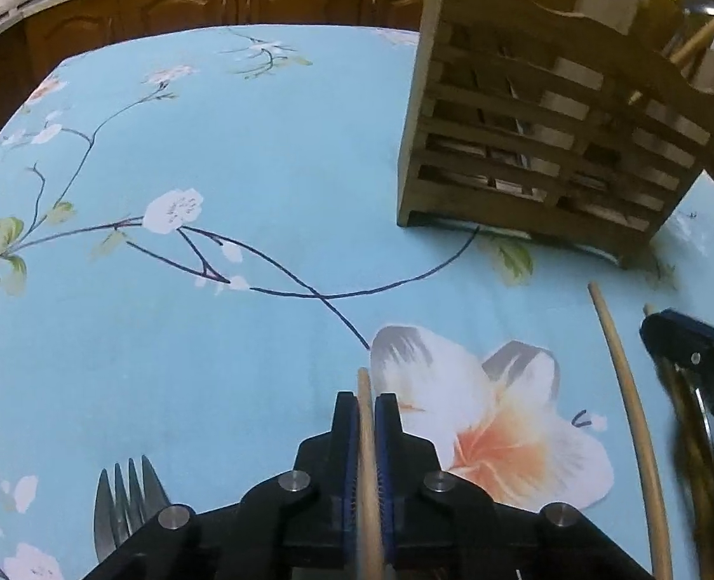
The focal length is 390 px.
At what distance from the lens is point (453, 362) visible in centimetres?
15.7

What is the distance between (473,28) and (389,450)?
0.147m

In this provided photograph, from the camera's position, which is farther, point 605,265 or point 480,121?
point 605,265

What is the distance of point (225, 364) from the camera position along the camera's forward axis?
14.5 cm

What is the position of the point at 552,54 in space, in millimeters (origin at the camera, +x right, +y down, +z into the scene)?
(78, -95, 125)

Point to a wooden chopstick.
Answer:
(369, 481)

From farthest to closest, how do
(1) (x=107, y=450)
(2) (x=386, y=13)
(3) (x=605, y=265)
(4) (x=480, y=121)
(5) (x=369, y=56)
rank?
1. (2) (x=386, y=13)
2. (5) (x=369, y=56)
3. (3) (x=605, y=265)
4. (4) (x=480, y=121)
5. (1) (x=107, y=450)

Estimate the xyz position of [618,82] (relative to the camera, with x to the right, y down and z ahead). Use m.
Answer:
(0.112, -0.091, 0.127)

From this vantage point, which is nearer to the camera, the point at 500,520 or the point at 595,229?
the point at 500,520

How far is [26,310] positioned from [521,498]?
0.234 m

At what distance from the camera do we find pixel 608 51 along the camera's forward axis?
0.116m

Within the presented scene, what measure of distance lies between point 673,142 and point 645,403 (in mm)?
132

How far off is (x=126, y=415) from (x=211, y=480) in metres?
0.042

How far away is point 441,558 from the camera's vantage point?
0.204 feet

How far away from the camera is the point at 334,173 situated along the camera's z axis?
8.69 inches

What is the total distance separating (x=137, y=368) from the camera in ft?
0.452

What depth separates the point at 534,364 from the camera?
16.1 centimetres

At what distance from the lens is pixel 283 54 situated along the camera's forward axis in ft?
1.058
